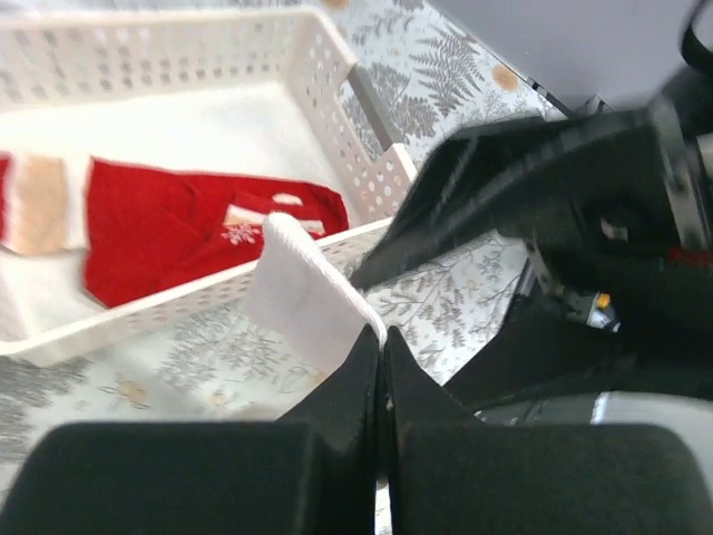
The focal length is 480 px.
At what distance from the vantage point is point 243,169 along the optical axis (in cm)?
42.5

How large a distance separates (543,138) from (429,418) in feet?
0.399

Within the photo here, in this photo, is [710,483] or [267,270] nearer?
[267,270]

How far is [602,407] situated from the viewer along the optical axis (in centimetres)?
46.0

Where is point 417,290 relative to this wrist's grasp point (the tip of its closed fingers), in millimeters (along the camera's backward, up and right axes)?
(-292, -1, 48)

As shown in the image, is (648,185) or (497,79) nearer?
(648,185)

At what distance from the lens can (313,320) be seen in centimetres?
15.6

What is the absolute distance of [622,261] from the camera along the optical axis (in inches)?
7.07

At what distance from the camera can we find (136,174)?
0.381 meters

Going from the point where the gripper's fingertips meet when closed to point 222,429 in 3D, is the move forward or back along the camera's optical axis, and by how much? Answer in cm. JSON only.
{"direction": "back", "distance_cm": 11.4}

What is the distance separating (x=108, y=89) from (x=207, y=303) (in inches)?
7.58

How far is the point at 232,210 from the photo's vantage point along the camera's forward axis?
394mm

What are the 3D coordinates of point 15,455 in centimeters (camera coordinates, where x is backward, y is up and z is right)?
(-29.6, -11.2, -20.3)

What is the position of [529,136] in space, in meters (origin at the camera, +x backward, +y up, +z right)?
(-0.168, 0.047, 0.062)

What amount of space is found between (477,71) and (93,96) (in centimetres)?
43.1

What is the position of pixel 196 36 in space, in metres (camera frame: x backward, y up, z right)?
(-0.381, 0.180, -0.123)

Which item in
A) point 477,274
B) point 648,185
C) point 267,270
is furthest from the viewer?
point 477,274

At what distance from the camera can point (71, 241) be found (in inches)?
13.43

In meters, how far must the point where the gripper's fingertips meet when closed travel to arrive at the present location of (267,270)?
0.045

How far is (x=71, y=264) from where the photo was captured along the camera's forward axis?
0.344m

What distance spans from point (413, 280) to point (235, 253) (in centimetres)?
16.6

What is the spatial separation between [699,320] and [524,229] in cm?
7.6

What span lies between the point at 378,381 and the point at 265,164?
363mm

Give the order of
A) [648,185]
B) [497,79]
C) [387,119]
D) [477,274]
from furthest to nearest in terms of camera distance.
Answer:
[497,79]
[477,274]
[387,119]
[648,185]

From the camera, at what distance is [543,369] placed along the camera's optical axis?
0.670ft

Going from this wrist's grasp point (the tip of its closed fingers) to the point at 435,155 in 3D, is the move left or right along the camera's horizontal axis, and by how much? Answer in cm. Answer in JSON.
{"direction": "right", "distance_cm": 2.5}

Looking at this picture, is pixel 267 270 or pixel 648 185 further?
pixel 267 270
